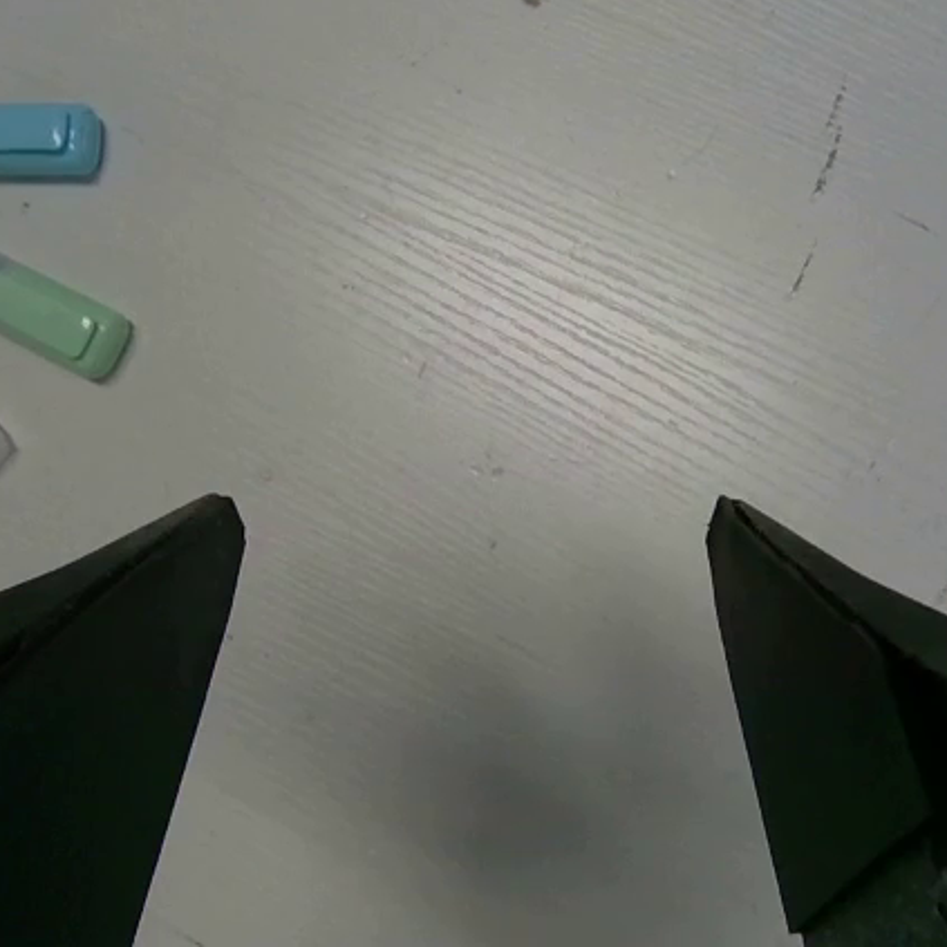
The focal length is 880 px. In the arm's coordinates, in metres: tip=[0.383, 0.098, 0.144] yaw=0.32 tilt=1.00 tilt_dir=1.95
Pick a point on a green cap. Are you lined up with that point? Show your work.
Green cap: pixel (34, 310)
Going straight down, the gripper lands at: (529, 521)
Offset right in the picture ≈ -0.159 m
Offset up in the picture ≈ 0.066 m
Picture right, in the arm's axes = (cos(yaw), sin(yaw)) = (cos(0.32), sin(0.32)) = (0.949, 0.315)
Picture up, in the arm's axes = (-sin(yaw), cos(yaw)) = (-0.315, 0.949)
Move = offset right · picture right + offset up · picture up = -0.159 · (0.949, 0.315) + 0.066 · (-0.315, 0.949) = (-0.172, 0.013) m
Goal = tip + move = (0.383, 0.098) + (-0.172, 0.013) = (0.211, 0.111) m
Distance to move = √((-0.172)² + 0.013²) = 0.172 m
Lined up (within 0.02 m)? 0.172 ≥ 0.02, so no
